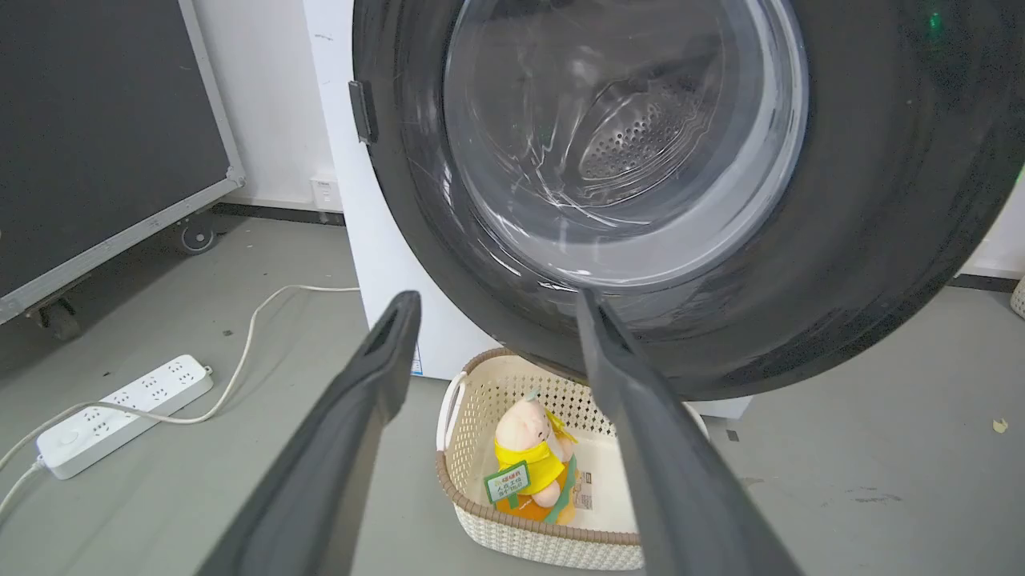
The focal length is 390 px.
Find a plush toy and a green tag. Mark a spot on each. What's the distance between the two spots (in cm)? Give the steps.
Plush toy: pixel (525, 448), depth ≈ 45.2 cm
Green tag: pixel (507, 482), depth ≈ 42.9 cm
Offset in the image plane ≈ 3.5 cm
Depth offset = 45.2 - 42.9 = 2.3 cm
Total distance = √(offset in the image plane² + depth offset²) = √(3.5² + 2.3²) = 4.2 cm
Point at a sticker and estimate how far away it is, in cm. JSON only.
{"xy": [581, 490], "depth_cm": 54.7}
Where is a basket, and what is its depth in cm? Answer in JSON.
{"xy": [512, 544], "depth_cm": 42.5}
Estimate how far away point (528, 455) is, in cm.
44.9
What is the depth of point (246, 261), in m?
1.06
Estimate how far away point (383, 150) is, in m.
0.42
